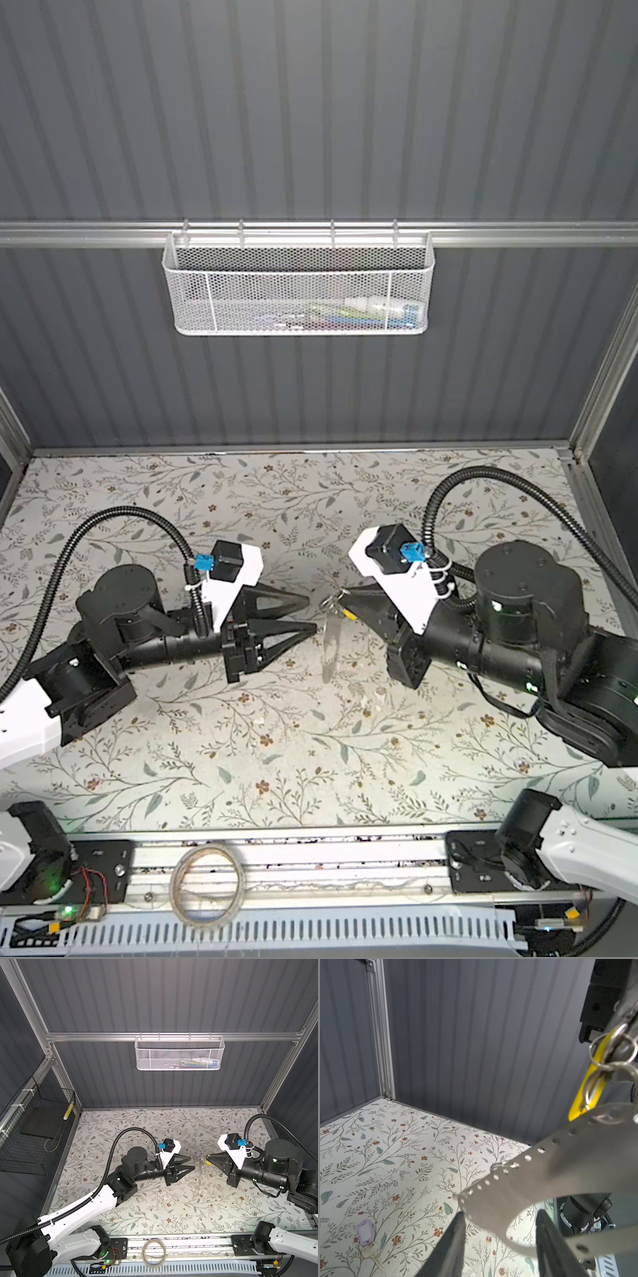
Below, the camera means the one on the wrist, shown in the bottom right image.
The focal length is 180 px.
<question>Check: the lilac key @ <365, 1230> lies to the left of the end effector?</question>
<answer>yes</answer>
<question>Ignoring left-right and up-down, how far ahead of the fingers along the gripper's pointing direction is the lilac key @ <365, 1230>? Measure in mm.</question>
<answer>about 148 mm</answer>
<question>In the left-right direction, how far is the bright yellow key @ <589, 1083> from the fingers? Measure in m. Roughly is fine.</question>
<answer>right 0.04 m</answer>
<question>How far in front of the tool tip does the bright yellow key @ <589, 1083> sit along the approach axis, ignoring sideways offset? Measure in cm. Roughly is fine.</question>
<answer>about 2 cm</answer>
